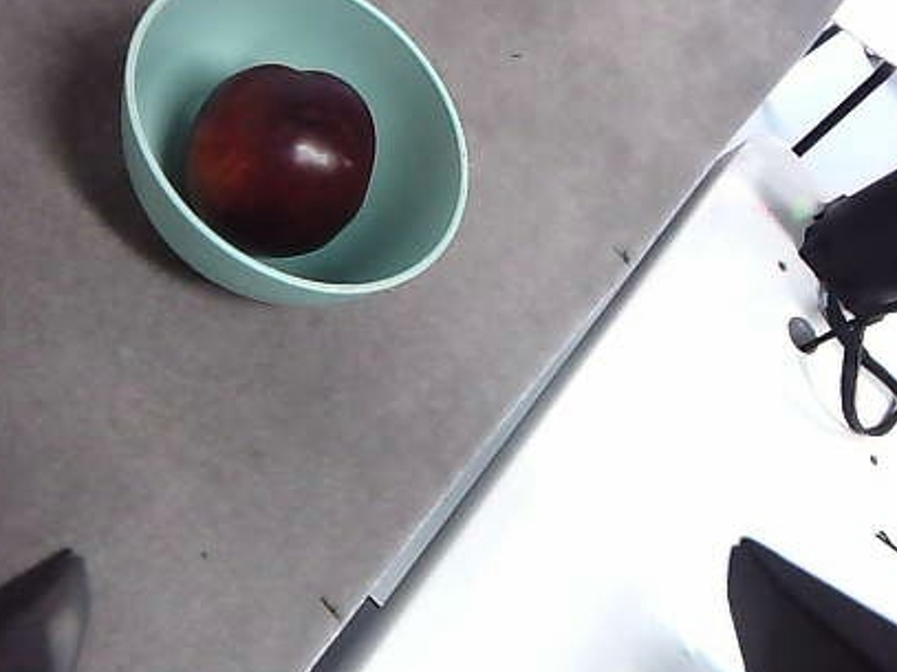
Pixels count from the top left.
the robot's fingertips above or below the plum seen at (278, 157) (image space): below
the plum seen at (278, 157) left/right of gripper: left
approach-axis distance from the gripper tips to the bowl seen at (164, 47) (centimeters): 23
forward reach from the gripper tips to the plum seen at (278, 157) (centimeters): 21
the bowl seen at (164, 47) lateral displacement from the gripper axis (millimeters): 81 left
